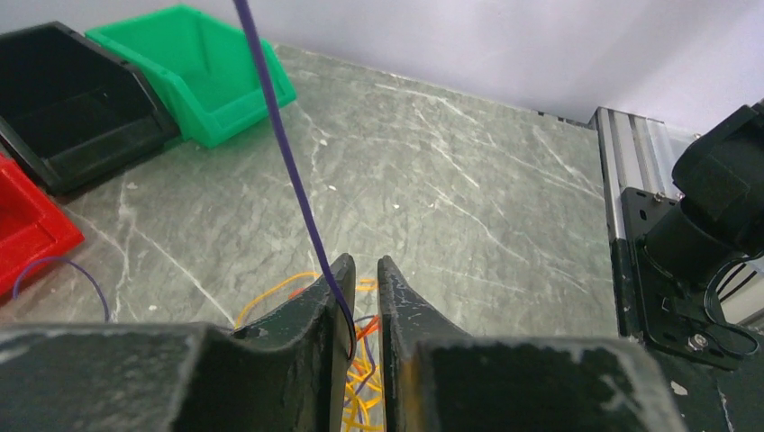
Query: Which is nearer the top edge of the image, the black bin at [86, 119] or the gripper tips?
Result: the black bin at [86, 119]
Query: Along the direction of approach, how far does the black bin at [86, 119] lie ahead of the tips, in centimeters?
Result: 26.4 cm
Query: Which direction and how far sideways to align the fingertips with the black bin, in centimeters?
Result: left 31.7 cm
